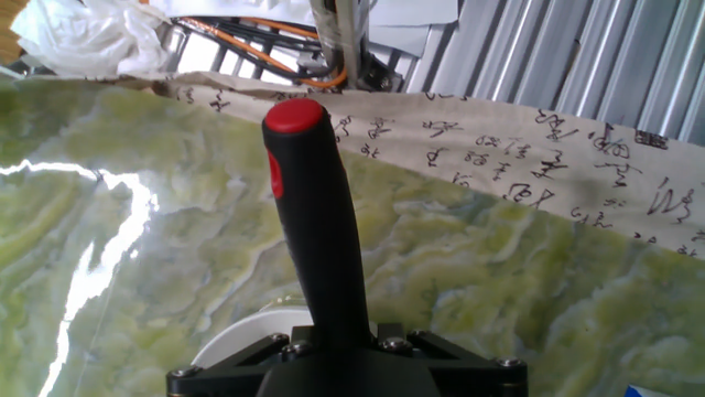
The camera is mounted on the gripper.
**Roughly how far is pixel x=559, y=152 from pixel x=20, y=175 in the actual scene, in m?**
0.498 meters

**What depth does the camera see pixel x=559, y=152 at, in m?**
0.433 meters

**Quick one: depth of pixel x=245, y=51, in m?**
0.486 meters

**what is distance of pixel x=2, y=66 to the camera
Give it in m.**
0.460 meters

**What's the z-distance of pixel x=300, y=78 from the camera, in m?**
0.483 meters

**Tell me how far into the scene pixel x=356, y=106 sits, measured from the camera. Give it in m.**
0.466 meters

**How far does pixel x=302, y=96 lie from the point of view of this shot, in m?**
0.475 meters

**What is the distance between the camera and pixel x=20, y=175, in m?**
0.476 meters

